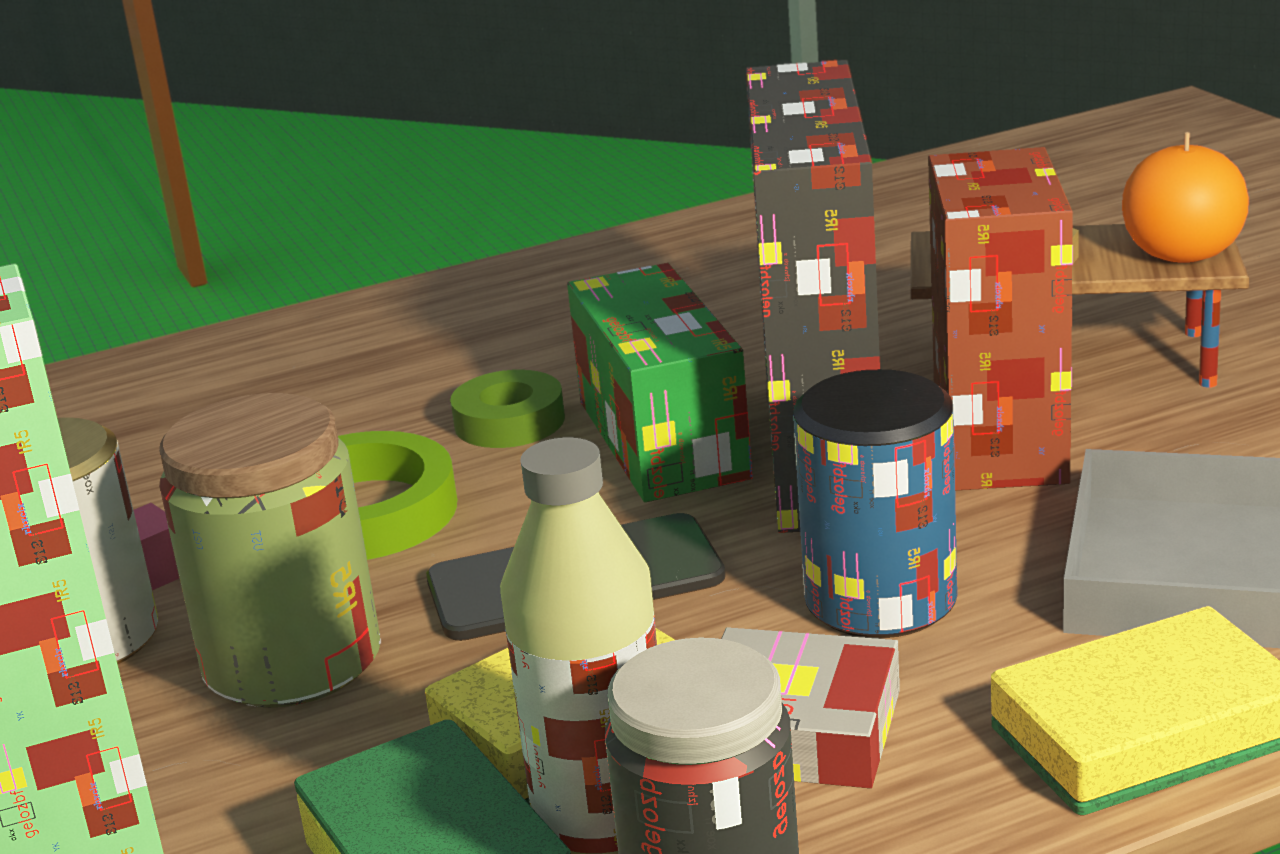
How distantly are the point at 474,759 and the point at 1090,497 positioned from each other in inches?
15.01

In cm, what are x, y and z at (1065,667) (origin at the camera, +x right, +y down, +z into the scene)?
(18.4, 10.4, 86.8)

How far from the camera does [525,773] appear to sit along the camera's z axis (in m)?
0.849

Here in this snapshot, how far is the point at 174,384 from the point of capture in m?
1.289

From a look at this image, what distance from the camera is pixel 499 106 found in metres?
4.365

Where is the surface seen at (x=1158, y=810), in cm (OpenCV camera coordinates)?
(21.2, 15.7, 82.2)

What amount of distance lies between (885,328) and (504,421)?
26.4cm

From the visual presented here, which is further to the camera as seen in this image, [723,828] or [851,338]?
[851,338]

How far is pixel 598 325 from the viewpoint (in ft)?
3.657

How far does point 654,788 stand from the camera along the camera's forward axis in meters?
0.711

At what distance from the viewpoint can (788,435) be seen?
3.360ft

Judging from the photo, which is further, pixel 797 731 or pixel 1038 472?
pixel 1038 472

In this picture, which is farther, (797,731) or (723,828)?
(797,731)

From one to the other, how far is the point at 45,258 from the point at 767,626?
10.547 ft

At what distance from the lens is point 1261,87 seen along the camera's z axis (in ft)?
11.772

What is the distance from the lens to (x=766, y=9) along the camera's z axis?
3.969 m

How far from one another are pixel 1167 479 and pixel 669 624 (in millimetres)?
271
